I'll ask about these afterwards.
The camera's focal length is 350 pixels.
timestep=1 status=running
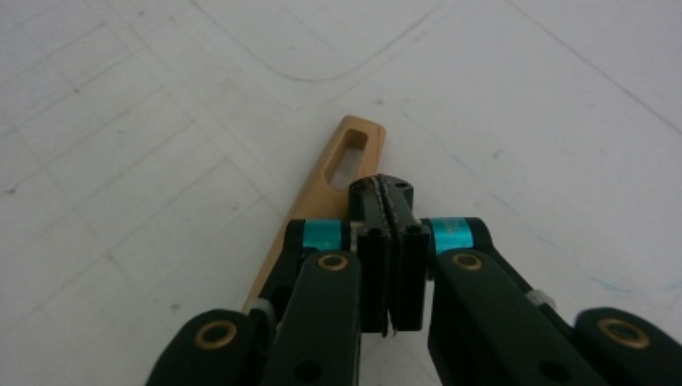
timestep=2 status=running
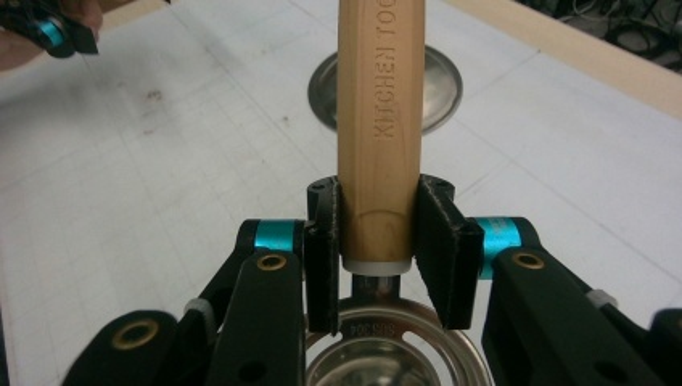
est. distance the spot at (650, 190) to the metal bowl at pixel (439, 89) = 17.6 cm
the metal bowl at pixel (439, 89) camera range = 31.9 cm
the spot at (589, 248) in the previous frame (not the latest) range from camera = 11.6 cm
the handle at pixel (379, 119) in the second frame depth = 9.2 cm
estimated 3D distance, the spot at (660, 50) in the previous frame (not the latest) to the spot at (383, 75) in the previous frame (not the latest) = 11.5 cm
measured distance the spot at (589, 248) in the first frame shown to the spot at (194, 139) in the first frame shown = 14.0 cm
